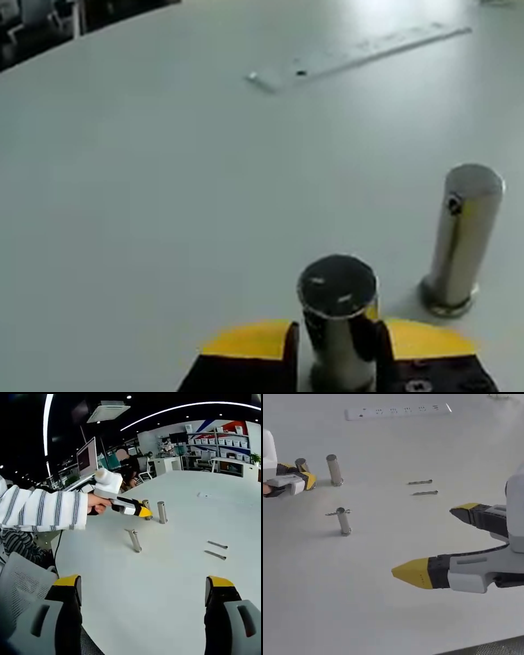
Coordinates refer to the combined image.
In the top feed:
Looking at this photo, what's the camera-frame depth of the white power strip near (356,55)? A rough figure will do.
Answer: Approximately 36 centimetres.
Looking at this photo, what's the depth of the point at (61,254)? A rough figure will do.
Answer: Approximately 21 centimetres.
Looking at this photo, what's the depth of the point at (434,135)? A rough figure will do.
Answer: Approximately 23 centimetres.
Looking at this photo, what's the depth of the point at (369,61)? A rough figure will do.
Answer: Approximately 35 centimetres.
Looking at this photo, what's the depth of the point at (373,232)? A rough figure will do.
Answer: Approximately 18 centimetres.
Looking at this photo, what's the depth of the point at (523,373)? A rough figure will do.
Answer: Approximately 11 centimetres.
